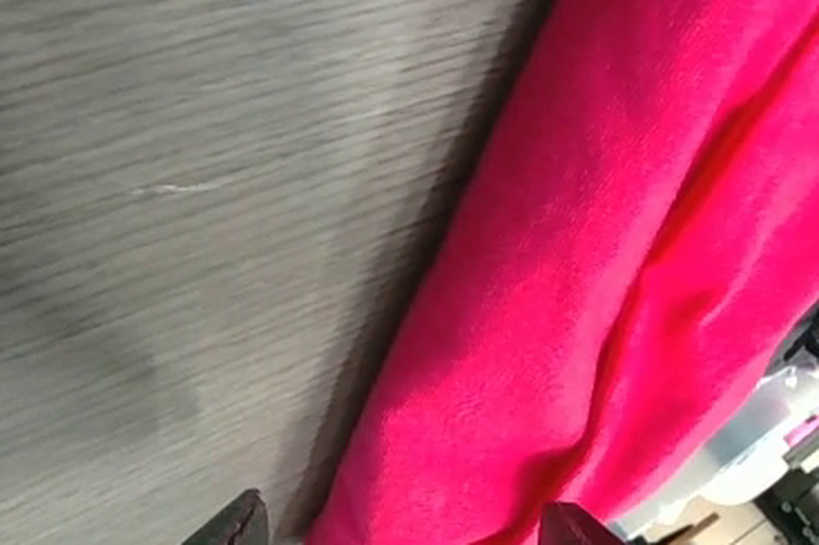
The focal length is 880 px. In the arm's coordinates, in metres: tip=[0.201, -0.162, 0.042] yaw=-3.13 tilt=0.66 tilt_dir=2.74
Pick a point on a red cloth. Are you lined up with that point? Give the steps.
Red cloth: pixel (771, 25)
Where the gripper would land, going straight down: (302, 362)
Gap right in the picture: about 0.074 m
Gap up in the picture: about 0.053 m
Picture right, in the arm's axes = (cos(yaw), sin(yaw)) = (cos(-3.13), sin(-3.13)) = (-1.000, -0.012)
Picture up, in the arm's axes = (-sin(yaw), cos(yaw)) = (0.012, -1.000)
Move = gap right * picture right + gap up * picture up = 0.074 * (-1.000, -0.012) + 0.053 * (0.012, -1.000) = (-0.073, -0.054) m
Goal = tip + move = (0.201, -0.162) + (-0.073, -0.054) = (0.128, -0.216) m
Distance to move = sqrt((-0.073)^2 + (-0.054)^2) = 0.091 m
Lined up (within 0.02 m)? 0.091 >= 0.02, so no
